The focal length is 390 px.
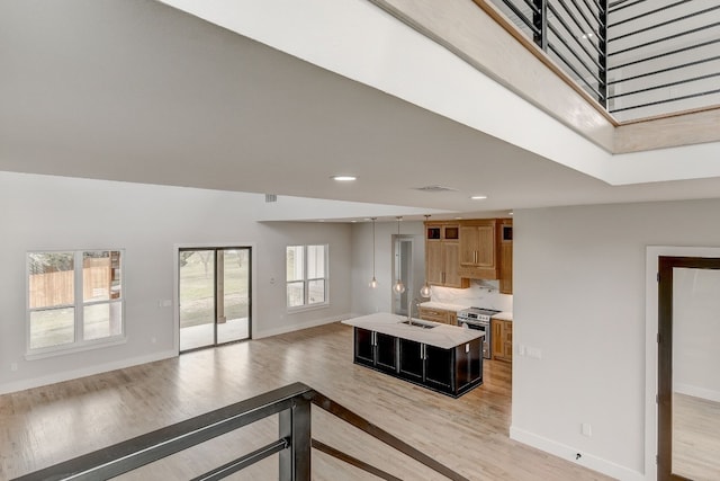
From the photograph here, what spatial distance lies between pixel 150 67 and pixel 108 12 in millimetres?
198

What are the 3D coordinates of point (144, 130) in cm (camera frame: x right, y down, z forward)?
(-68, -35, 123)

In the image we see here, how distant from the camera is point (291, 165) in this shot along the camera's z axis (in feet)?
5.95

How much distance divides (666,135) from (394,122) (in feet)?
6.46

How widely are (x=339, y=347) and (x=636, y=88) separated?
6943 mm

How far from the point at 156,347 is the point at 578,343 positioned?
24.0 ft

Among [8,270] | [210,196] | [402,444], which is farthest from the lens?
[210,196]

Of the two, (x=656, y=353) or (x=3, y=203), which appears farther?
(x=3, y=203)

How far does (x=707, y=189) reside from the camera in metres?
2.67

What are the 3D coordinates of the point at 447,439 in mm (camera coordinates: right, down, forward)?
(1047, 2391, 4660)

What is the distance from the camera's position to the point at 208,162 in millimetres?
1774

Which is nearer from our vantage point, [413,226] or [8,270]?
[8,270]

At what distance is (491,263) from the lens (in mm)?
7730

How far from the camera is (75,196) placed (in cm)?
670

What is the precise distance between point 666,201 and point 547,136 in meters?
2.79

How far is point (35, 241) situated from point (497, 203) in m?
7.09

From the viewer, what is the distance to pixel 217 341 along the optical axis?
8.62 meters

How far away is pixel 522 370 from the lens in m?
4.55

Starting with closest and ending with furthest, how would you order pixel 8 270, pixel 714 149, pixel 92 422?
pixel 714 149 < pixel 92 422 < pixel 8 270

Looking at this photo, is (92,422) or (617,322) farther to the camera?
(92,422)

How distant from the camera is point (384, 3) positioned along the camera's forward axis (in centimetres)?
82

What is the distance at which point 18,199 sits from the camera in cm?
616

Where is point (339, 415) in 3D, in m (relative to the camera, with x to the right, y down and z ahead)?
(-0.07, 0.56, 1.25)
